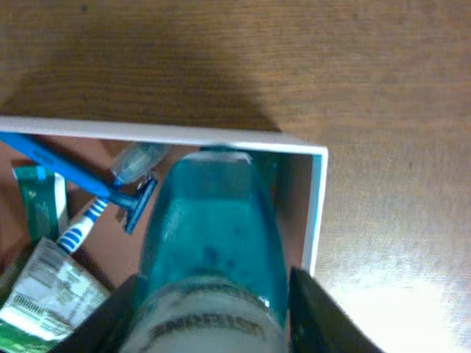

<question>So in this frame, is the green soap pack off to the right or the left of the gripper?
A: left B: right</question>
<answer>A</answer>
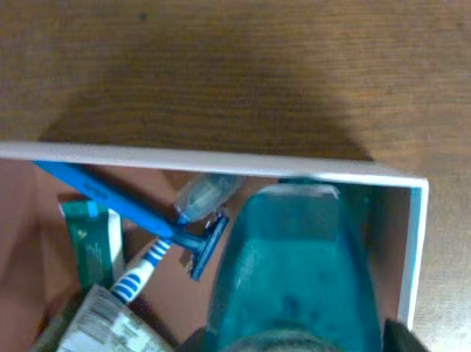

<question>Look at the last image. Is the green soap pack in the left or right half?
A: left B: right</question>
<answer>A</answer>
